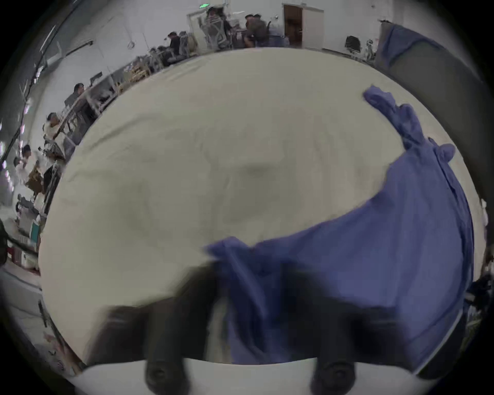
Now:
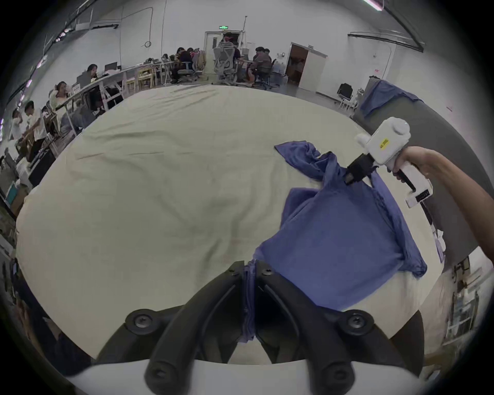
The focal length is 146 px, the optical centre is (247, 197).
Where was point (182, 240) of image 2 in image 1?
[166, 292]
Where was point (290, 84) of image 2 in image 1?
[293, 45]
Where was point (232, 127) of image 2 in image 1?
[232, 86]
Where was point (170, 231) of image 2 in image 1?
[148, 275]
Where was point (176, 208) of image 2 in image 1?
[152, 233]
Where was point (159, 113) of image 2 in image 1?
[143, 100]
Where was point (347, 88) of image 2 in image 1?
[354, 40]
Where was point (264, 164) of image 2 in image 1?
[290, 125]
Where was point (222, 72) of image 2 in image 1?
[217, 46]
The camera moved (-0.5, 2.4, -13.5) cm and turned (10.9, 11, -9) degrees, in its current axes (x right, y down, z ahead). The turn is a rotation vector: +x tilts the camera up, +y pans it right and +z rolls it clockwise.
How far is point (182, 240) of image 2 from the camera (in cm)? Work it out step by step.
In image 1: (166, 292)
Lens distortion: too large to triangulate
Estimated depth ≈ 20.4 cm
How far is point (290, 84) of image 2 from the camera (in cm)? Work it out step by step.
In image 1: (293, 45)
Lens distortion: too large to triangulate
Estimated depth ≈ 517.5 cm
